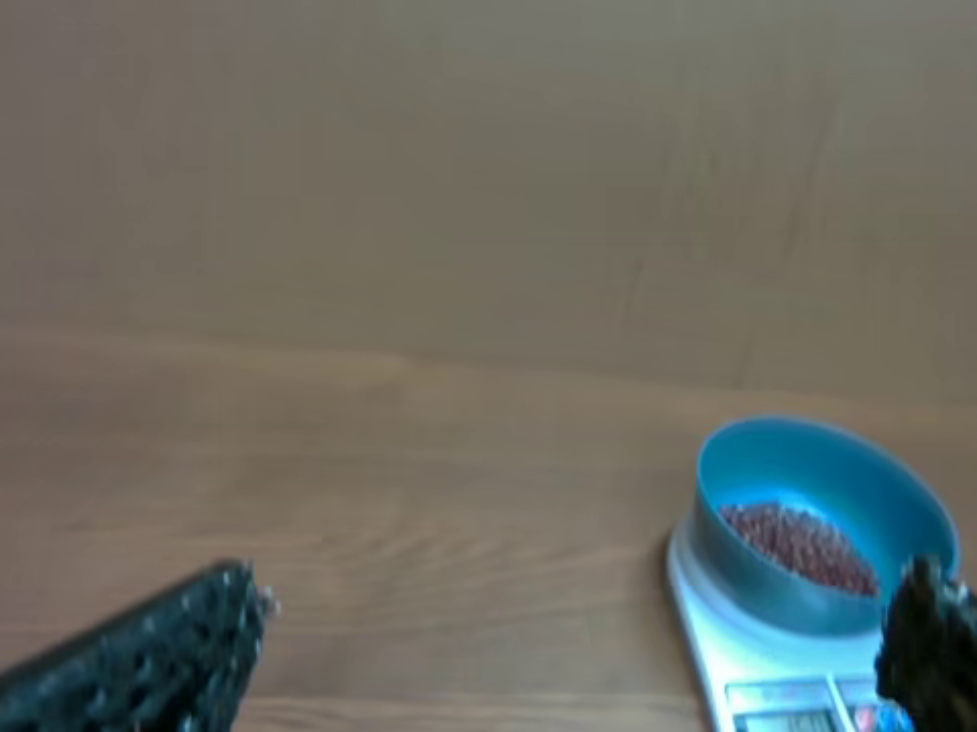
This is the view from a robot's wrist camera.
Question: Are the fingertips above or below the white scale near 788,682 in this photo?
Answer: Above

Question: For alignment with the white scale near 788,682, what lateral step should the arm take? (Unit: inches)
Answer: Right: 4.9 in

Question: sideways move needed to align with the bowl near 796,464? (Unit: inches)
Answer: Right: 6.3 in

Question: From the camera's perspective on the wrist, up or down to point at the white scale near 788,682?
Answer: Down

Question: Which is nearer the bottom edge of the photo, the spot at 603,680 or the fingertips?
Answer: The spot at 603,680

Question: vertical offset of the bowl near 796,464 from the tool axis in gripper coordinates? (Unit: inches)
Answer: Down: 8.3 in

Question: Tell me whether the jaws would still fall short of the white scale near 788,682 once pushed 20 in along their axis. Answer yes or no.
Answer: No

